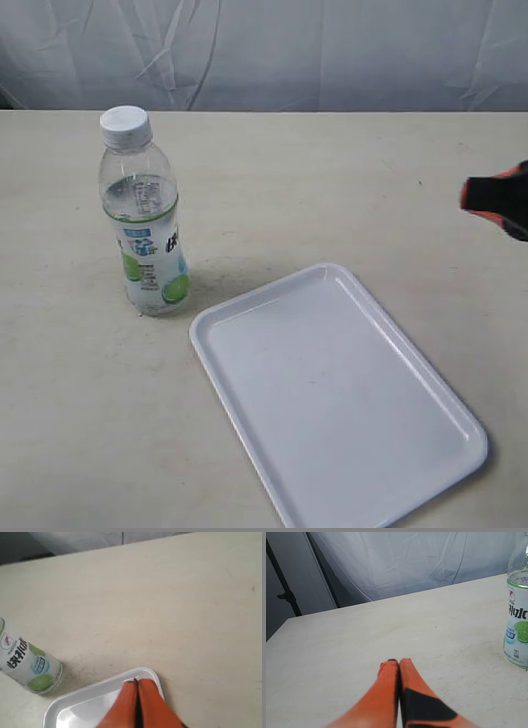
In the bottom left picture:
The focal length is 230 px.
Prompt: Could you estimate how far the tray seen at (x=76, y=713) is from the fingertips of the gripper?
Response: 27.0 cm.

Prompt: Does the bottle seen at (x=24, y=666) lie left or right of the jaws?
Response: Left.

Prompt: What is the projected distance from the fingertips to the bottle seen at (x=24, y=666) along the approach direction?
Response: 20.5 cm.

